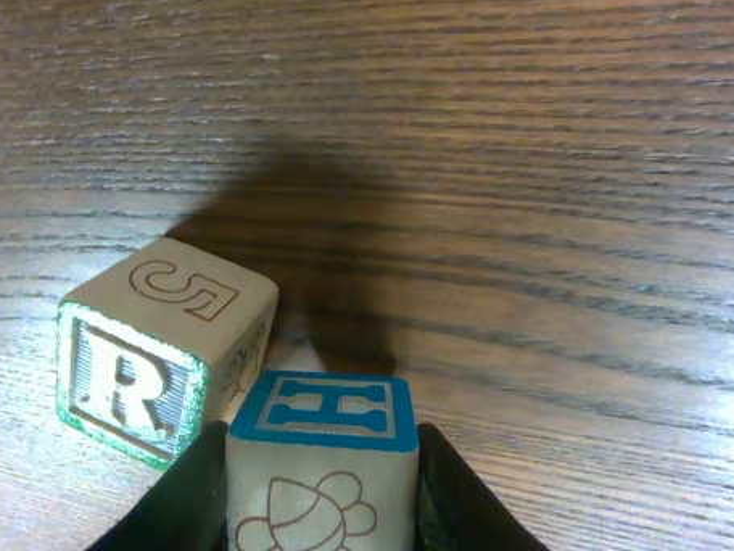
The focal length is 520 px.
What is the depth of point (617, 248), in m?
0.09
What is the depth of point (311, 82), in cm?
9.2
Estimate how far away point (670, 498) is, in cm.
10.1
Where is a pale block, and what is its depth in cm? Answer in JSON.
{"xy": [324, 432], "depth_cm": 7.8}
